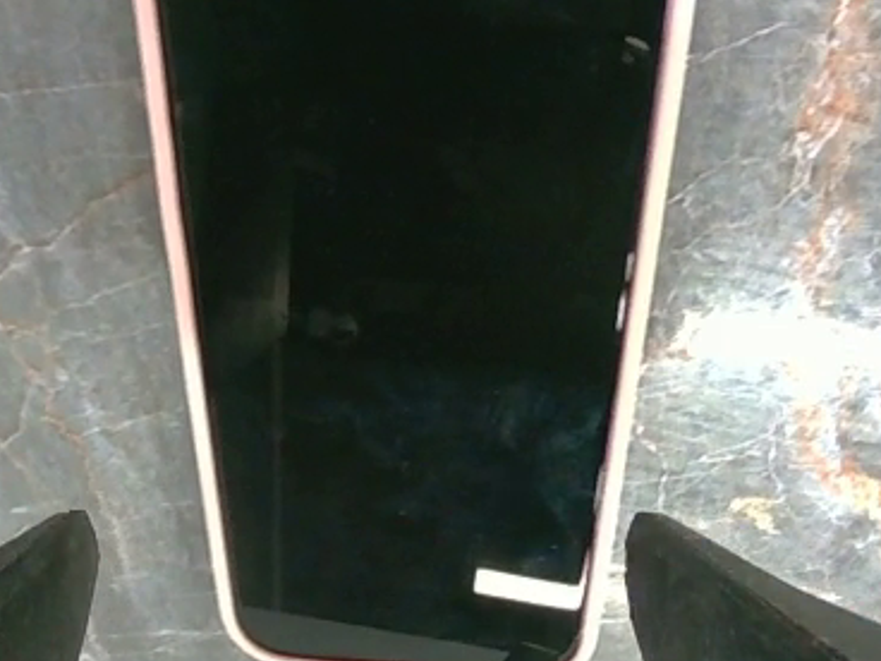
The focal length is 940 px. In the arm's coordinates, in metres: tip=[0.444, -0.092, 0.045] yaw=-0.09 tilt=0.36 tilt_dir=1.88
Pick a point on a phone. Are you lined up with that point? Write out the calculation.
Phone: pixel (415, 34)
Where the gripper would land: (376, 455)
Offset right in the picture ≈ 0.006 m
Offset up in the picture ≈ 0.071 m
Picture right, in the arm's axes = (cos(yaw), sin(yaw)) = (cos(-0.09), sin(-0.09)) = (0.996, -0.090)
Picture up, in the arm's axes = (-sin(yaw), cos(yaw)) = (0.090, 0.996)
Move = offset right × picture right + offset up × picture up = 0.006 × (0.996, -0.090) + 0.071 × (0.090, 0.996) = (0.012, 0.070) m
Goal = tip + move = (0.444, -0.092) + (0.012, 0.070) = (0.456, -0.022) m
Distance to move = √(0.012² + 0.070²) = 0.071 m
Lined up (within 0.02 m)? 0.071 ≥ 0.02, so no
